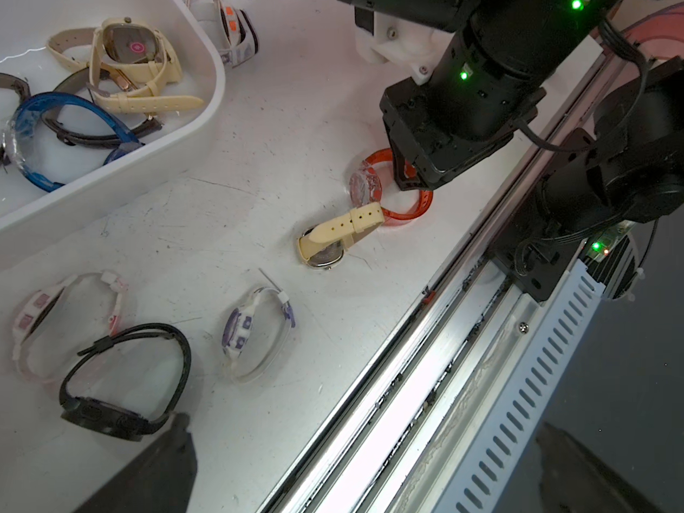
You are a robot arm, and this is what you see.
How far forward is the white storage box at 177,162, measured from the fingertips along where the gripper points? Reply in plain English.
7.6 inches or so.

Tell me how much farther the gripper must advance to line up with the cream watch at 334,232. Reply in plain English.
Close to 6.5 inches.

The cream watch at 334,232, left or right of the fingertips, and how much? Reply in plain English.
For the cream watch at 334,232: 0.7 inches left.

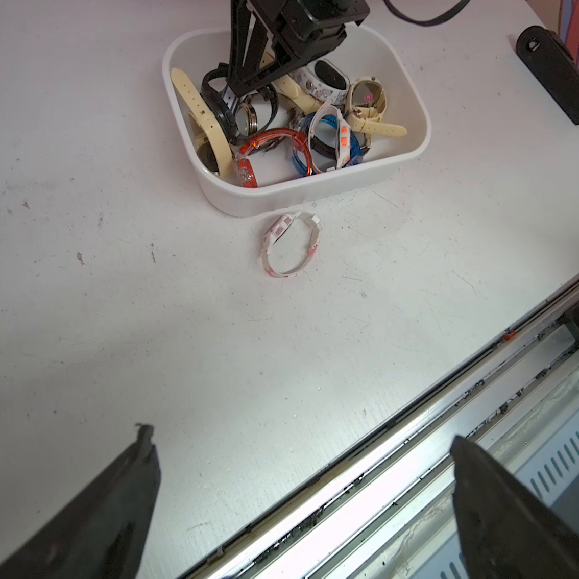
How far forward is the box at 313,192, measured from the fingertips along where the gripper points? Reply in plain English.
10.4 inches or so.

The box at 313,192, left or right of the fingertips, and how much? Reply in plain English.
For the box at 313,192: 0.5 inches right.

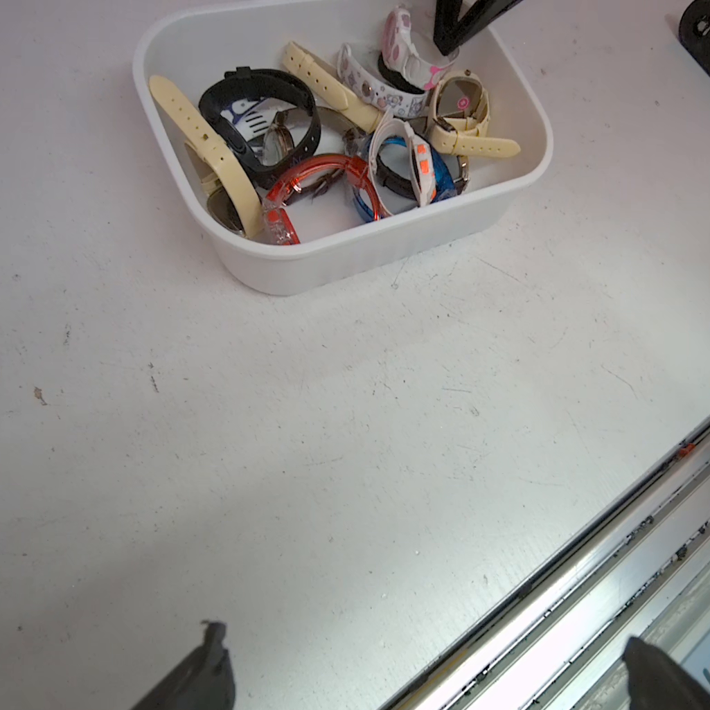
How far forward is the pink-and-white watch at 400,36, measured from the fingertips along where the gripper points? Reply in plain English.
12.9 inches or so.

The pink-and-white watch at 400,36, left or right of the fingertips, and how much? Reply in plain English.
For the pink-and-white watch at 400,36: 0.6 inches left.

